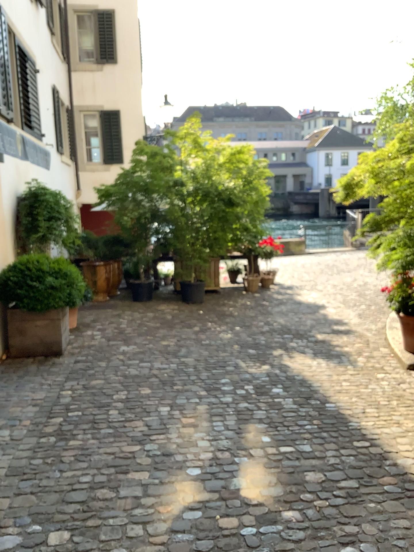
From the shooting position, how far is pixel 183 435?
127 inches

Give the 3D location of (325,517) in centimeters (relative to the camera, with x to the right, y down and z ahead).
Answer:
(59, 122, 233)

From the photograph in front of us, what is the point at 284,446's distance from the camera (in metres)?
3.07

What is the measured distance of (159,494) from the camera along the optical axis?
8.32ft

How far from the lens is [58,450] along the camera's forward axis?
3016mm

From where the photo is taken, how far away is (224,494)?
8.31ft

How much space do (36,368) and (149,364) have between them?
112 centimetres

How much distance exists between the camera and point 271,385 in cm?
423

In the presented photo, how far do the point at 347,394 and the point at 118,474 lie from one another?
7.06 ft

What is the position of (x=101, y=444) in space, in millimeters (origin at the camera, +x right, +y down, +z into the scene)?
(-709, 1130, 3100)

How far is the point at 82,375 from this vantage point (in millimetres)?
4504

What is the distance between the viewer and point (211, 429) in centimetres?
334

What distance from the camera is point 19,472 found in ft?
9.11

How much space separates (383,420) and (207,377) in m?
1.65

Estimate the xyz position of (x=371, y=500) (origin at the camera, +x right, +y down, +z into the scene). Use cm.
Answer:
(87, 120, 248)
